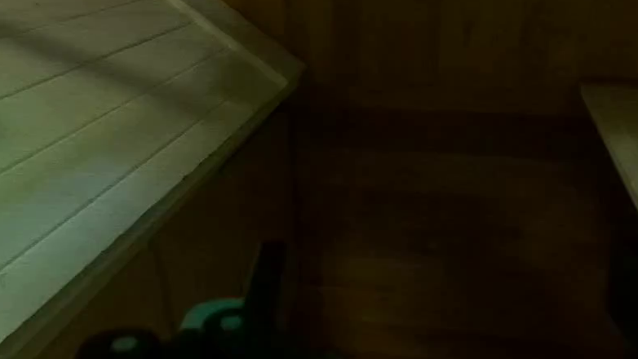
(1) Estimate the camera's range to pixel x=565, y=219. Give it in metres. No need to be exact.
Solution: It's 1.28 metres away.
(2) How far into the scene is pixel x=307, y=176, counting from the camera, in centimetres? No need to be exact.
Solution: Its depth is about 139 centimetres.
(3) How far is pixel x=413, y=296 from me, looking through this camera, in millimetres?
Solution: I'd estimate 1456 millimetres.
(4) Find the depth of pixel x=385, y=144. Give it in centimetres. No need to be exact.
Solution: I'd estimate 130 centimetres.
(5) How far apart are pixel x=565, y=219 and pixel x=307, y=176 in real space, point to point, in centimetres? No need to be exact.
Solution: roughly 58 centimetres
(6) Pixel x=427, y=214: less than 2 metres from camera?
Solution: yep
